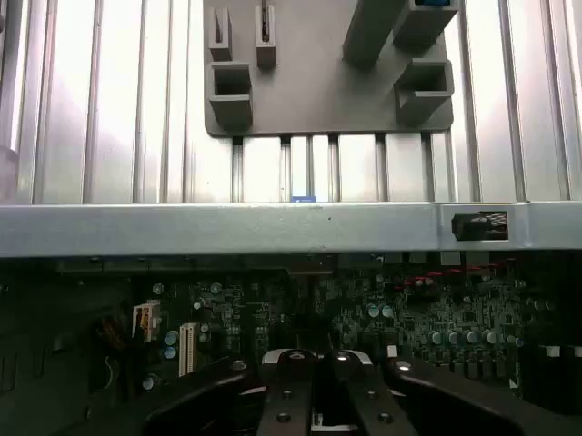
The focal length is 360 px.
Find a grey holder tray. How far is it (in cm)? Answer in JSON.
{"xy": [326, 79], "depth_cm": 29.8}
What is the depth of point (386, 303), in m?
0.26
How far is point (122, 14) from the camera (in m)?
0.30
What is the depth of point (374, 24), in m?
0.25
